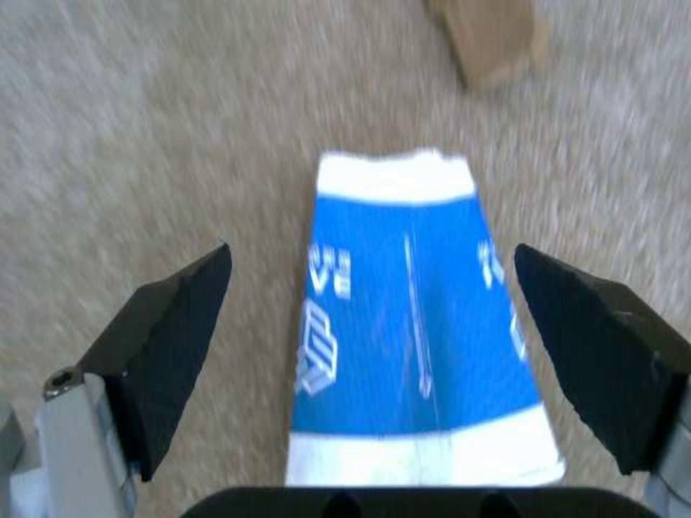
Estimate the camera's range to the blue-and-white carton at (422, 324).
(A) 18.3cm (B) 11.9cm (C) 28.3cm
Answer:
A
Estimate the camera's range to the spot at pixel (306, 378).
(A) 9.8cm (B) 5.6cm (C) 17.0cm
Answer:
C
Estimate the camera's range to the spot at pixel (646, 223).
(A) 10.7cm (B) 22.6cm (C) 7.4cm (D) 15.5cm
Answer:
B
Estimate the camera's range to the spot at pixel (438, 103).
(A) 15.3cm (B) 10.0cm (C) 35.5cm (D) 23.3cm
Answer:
D
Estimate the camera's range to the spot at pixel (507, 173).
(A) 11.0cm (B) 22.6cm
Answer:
B
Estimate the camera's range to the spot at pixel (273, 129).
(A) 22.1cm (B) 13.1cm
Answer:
A
